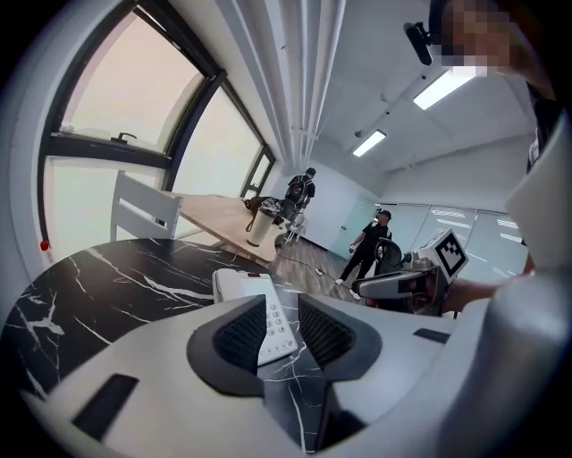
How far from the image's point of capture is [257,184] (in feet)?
10.076

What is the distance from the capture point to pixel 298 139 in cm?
206.0

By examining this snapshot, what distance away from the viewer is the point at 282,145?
229.3cm

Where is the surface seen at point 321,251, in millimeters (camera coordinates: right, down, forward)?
(1150, 677, 4004)

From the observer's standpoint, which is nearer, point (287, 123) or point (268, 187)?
point (287, 123)

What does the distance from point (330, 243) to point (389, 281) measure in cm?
425.8

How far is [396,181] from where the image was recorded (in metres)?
3.201

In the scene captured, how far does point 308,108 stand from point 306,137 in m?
0.801

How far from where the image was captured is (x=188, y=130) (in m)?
0.761

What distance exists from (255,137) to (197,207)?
1.832 metres

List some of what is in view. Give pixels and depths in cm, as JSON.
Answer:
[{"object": "telephone", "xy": [278, 333], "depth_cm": 24.7}]

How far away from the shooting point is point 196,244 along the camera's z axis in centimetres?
44.7

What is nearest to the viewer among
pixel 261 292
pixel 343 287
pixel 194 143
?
pixel 261 292

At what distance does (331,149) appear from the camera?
3.643 m

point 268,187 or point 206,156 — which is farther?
point 268,187

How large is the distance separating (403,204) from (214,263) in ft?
13.174

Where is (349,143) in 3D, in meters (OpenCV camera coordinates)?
(1.845, -2.435, 3.216)

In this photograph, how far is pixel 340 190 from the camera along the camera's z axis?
384.4 cm
